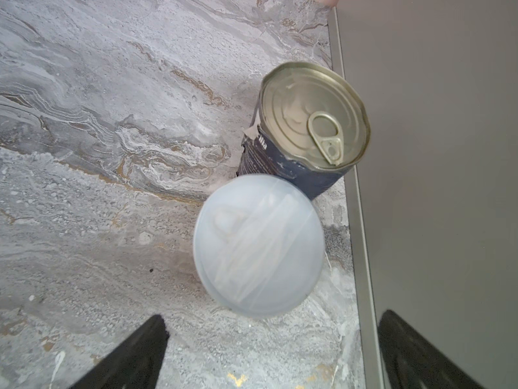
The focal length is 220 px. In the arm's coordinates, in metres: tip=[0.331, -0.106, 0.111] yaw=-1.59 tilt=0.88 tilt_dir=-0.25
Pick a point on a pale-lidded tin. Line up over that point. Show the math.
Pale-lidded tin: pixel (305, 142)
Where the gripper would land: (262, 323)
Offset right in the picture ≈ 0.019 m
Offset up in the picture ≈ 0.087 m
Picture right, in the arm's axes = (cos(yaw), sin(yaw)) = (cos(-1.59), sin(-1.59)) = (-0.019, -1.000)
Picture up, in the arm's axes = (-sin(yaw), cos(yaw)) = (1.000, -0.019)
Move = offset right * picture right + offset up * picture up = 0.019 * (-0.019, -1.000) + 0.087 * (1.000, -0.019) = (0.087, -0.021) m
Goal = tip + move = (0.331, -0.106) + (0.087, -0.021) = (0.418, -0.127) m
Length of the move = sqrt(0.087^2 + (-0.021)^2) = 0.089 m
Lined up to begin with (within 0.02 m)? 0.089 >= 0.02, so no
